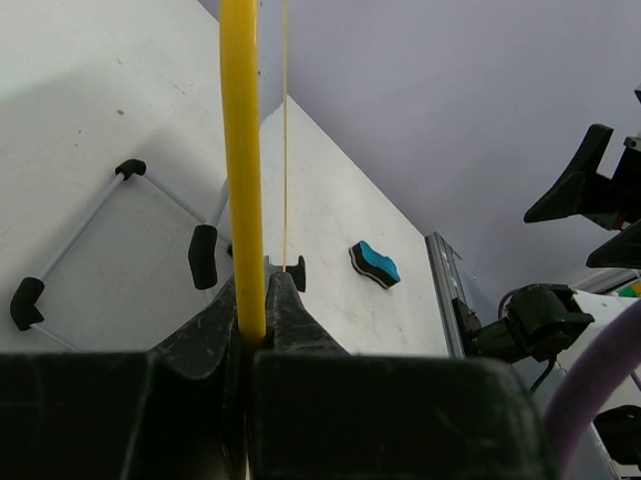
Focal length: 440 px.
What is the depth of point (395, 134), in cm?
77.3
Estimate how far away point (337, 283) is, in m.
0.46
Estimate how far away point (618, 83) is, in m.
0.68
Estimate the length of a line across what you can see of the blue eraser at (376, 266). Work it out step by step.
True size ~ 7.6 cm
Opposite edges: (349, 249), (399, 281)
Size in pixels = sqrt((399 - 349)**2 + (281 - 249)**2) = 59 px
